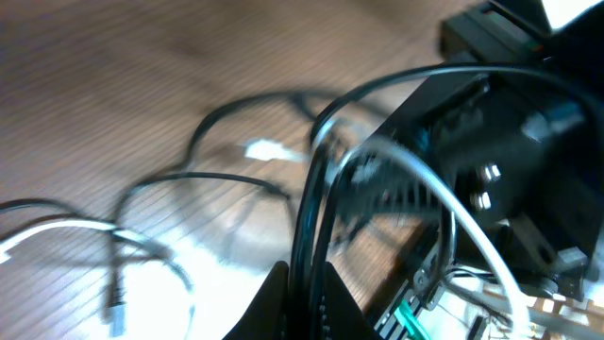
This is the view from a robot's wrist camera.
1. Depth comparison between point column 21, row 203 and point column 442, row 291: which is farther? Reply in plain English.
Point column 442, row 291, it's more distant.
2. How far back from the lens is point column 437, row 97? Reply in plain English.
0.111 m from the camera.
3. Please determine whether point column 218, row 76 is closer to the camera than point column 281, row 242.
Yep.
4. From this vantage point, how far off is point column 313, row 70? Reply in plain English.
About 0.312 m.
5. Along the viewing direction, how far away is point column 186, row 91? Reply in plain English.
Somewhere near 0.239 m.
